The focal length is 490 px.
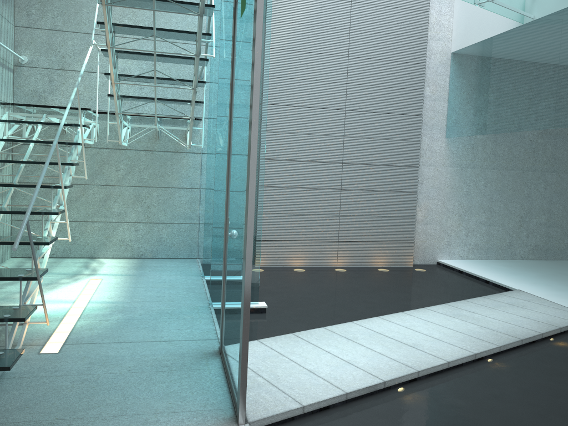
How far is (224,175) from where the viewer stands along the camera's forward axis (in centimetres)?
307

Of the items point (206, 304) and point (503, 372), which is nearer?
point (503, 372)

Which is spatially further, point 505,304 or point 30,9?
point 30,9

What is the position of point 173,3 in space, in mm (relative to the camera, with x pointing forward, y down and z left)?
(3499, -1369, 784)

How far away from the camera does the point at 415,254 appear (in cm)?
630

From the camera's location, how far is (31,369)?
2534 mm

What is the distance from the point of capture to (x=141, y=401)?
7.38ft

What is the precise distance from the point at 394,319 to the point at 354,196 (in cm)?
235

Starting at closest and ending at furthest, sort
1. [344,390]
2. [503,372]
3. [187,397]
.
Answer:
[187,397] → [344,390] → [503,372]

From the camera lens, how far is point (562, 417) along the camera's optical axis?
2.41 metres

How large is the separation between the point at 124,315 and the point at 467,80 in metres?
4.65

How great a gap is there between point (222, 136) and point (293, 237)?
2678 millimetres

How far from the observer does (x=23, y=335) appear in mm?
2806

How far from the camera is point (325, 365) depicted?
276 cm

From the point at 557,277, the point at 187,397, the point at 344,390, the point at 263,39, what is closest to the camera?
the point at 187,397

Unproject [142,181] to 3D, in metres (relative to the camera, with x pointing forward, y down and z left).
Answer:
(5.48, -0.17, 1.57)

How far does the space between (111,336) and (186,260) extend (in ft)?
8.08

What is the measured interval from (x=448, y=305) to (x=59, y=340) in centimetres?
299

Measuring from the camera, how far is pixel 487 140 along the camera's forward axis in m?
6.42

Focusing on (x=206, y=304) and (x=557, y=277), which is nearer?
(x=206, y=304)

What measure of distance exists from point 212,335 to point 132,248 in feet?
8.76

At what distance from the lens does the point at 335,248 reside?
585cm

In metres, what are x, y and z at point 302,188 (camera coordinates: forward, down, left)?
(5.71, -0.09, -0.21)
